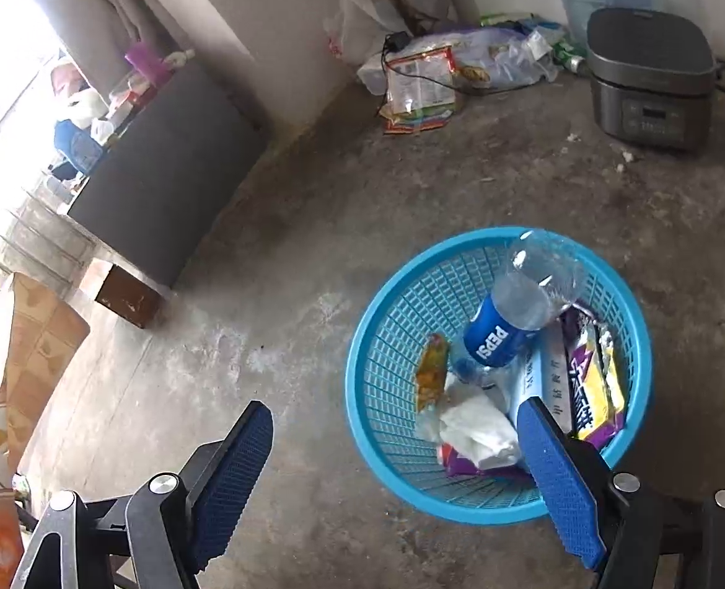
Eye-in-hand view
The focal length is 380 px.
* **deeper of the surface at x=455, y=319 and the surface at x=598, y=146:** The surface at x=598, y=146
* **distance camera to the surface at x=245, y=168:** 1.11 metres
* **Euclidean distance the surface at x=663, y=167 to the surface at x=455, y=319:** 0.48 metres
